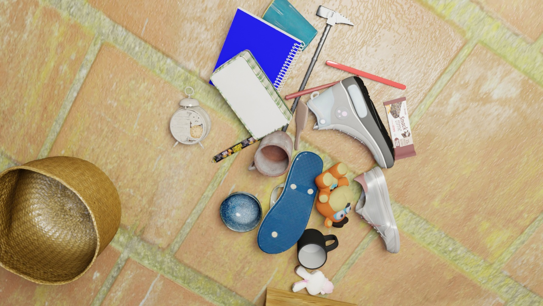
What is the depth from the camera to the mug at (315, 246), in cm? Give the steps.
Edge pixels: (297, 244), (338, 244)
Physical span parallel to the image plane ≈ 11.2 cm
Span in the image = 338 − 297 = 41 px
Focal length ≈ 390 px
Depth = focal length × physical span ÷ span in the image = 390 × 11.2 ÷ 41 = 106.5 cm
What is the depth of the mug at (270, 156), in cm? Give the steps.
Edge pixels: (280, 130), (266, 175)
Physical span parallel to the image plane ≈ 12.0 cm
Span in the image = √((280 − 266)² + (175 − 130)²) = 47 px
Depth = focal length × physical span ÷ span in the image = 390 × 12.0 ÷ 47 = 99.6 cm
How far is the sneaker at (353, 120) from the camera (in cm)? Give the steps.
Edge pixels: (345, 78), (387, 168)
Physical span parallel to the image plane ≈ 24.8 cm
Span in the image = √((387 − 345)² + (168 − 78)²) = 99 px
Depth = focal length × physical span ÷ span in the image = 390 × 24.8 ÷ 99 = 97.7 cm
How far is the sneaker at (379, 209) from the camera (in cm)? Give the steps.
Edge pixels: (371, 168), (393, 253)
Physical span parallel to the image plane ≈ 22.7 cm
Span in the image = √((393 − 371)² + (253 − 168)²) = 88 px
Depth = focal length × physical span ÷ span in the image = 390 × 22.7 ÷ 88 = 100.6 cm
